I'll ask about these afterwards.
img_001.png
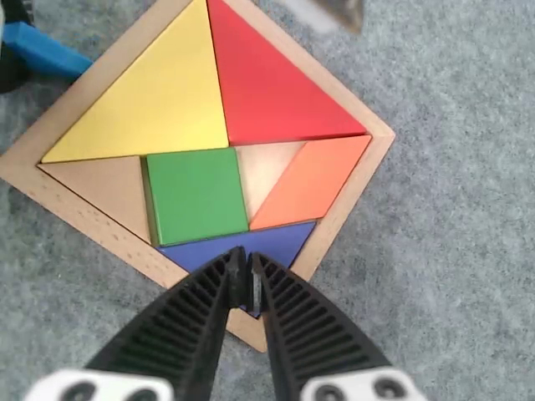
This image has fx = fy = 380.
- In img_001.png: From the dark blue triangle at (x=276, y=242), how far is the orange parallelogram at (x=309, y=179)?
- roughly 1.3 inches
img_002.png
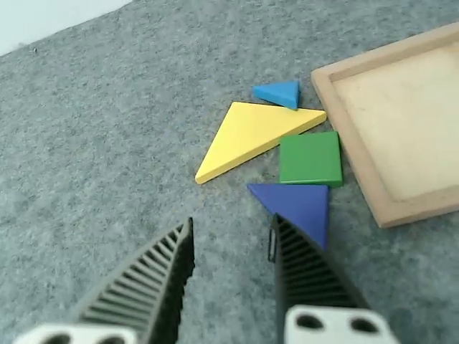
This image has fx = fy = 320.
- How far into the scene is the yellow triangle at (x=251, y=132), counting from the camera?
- That's 8.1 inches.
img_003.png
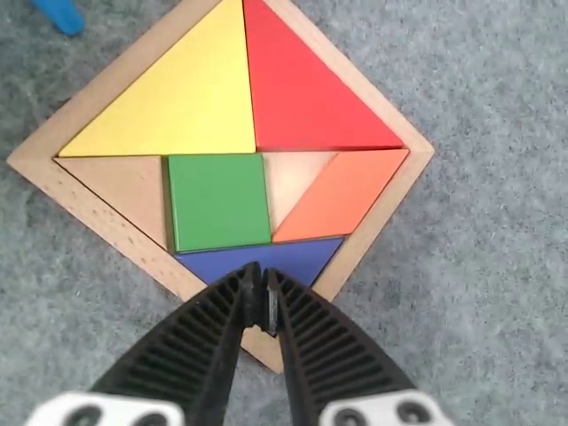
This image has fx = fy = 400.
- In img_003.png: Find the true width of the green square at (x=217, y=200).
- The green square at (x=217, y=200): about 1.4 inches.
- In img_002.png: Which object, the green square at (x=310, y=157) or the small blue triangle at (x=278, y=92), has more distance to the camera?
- The small blue triangle is deeper.
